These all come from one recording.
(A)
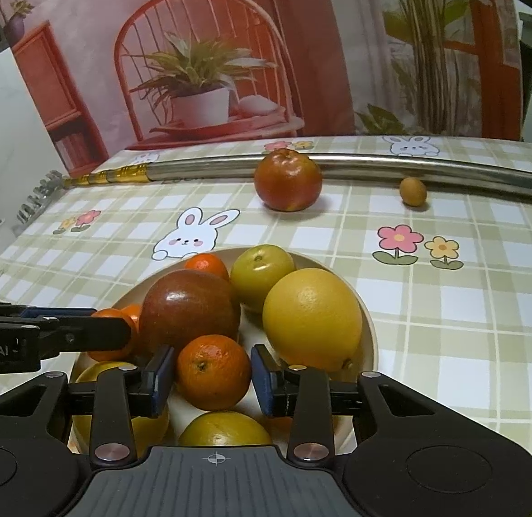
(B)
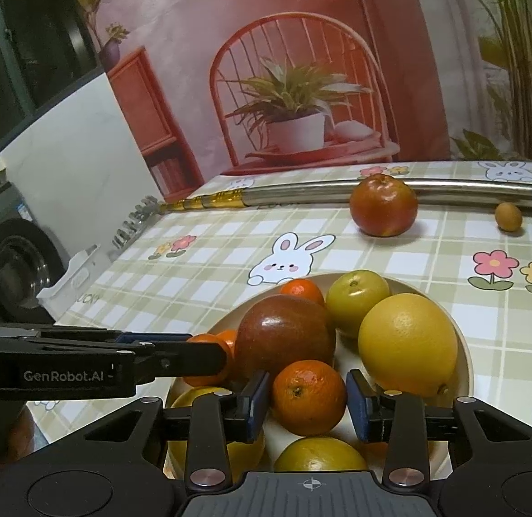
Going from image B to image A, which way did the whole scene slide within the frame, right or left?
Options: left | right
left
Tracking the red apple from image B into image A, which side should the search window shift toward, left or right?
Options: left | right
left
